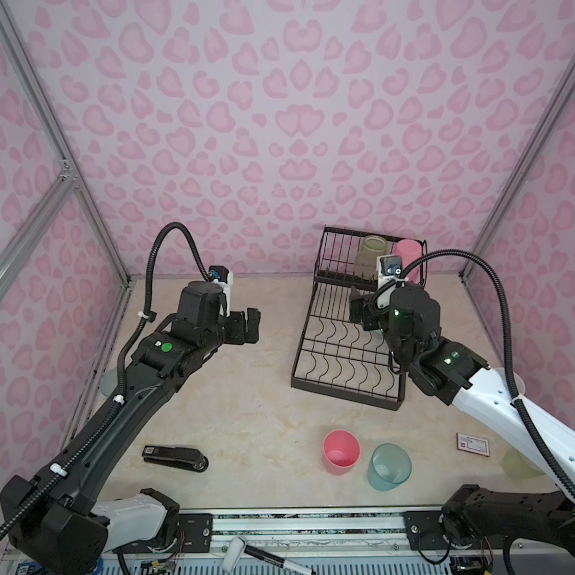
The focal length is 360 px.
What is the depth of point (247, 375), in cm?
98.8
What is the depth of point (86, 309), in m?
1.057
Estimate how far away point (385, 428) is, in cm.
89.6
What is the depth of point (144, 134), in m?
0.901
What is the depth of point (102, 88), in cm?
82.3
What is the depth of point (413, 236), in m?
1.152
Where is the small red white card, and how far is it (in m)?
(463, 442), 0.859 m
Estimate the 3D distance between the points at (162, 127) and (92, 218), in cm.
35.1
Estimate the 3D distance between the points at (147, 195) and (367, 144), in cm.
62.1
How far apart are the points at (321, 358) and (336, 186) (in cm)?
48.7
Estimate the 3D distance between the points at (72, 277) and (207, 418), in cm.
53.3
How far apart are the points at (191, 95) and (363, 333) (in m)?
0.771
